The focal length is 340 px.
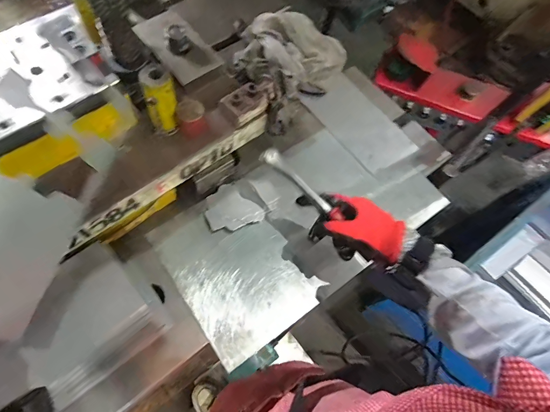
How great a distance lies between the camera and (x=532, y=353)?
0.366 meters

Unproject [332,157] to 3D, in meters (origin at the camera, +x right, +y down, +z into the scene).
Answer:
(0.111, -0.096, 0.681)

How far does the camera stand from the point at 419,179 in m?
0.685

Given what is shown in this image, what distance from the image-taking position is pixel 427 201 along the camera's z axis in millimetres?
663

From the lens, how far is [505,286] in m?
1.317

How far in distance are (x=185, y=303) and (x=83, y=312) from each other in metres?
0.148

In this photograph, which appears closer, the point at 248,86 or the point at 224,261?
the point at 248,86

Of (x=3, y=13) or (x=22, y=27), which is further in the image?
(x=3, y=13)

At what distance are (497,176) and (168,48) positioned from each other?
147.9cm

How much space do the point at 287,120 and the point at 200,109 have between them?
0.779ft

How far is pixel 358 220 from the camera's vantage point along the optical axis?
45.3 centimetres

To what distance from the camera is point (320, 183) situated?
65.5 cm

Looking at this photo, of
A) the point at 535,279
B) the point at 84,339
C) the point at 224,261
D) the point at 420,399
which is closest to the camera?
the point at 420,399

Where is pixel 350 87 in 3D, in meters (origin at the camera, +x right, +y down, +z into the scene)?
(0.158, -0.253, 0.742)

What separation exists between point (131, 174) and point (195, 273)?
0.191 meters

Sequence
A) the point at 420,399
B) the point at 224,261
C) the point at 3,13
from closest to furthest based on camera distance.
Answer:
the point at 420,399 < the point at 224,261 < the point at 3,13

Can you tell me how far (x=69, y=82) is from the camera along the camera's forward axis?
40.3 centimetres

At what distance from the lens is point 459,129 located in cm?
116.0

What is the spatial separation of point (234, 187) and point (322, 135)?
8.72 inches

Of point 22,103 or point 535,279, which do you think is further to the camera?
point 535,279

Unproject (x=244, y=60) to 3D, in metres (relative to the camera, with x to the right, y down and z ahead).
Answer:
(-0.067, -0.316, 0.731)

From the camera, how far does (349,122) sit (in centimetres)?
71.8

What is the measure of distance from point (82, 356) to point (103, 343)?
31 millimetres
